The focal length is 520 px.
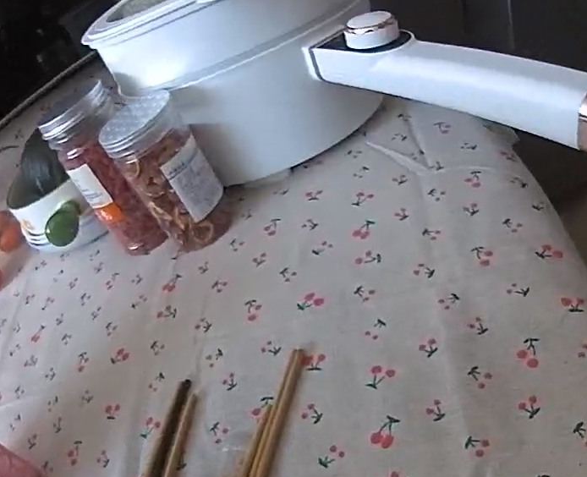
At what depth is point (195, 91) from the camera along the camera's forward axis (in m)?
0.36

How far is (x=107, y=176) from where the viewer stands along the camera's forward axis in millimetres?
390

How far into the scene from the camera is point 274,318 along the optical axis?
12.86 inches

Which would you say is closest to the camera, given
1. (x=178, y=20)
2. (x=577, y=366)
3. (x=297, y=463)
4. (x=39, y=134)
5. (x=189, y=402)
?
(x=577, y=366)

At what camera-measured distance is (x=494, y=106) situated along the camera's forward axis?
0.26 meters

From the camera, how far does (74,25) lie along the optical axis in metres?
0.58

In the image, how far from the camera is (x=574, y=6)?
0.50 m

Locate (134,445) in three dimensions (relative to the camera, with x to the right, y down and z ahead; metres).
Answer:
(-0.105, 0.120, 0.300)

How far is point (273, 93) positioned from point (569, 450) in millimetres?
303

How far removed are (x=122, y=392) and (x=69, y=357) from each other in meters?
0.08

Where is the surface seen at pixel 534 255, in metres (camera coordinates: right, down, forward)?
(0.141, 0.006, 0.285)

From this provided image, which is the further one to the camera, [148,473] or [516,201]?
[516,201]

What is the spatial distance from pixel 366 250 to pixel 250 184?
0.464 feet

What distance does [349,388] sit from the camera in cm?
26.9

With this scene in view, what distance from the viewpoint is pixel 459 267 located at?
0.987 ft

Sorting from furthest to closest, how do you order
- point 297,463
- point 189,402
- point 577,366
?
1. point 189,402
2. point 297,463
3. point 577,366

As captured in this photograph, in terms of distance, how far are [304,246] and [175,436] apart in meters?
0.15

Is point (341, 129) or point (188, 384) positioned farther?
point (341, 129)

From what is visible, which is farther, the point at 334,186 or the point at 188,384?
the point at 334,186

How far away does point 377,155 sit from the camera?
0.41 metres

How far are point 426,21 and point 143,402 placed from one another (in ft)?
1.60

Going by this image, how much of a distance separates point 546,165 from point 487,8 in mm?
261

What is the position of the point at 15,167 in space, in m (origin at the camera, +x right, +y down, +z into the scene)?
(-0.331, -0.105, 0.556)
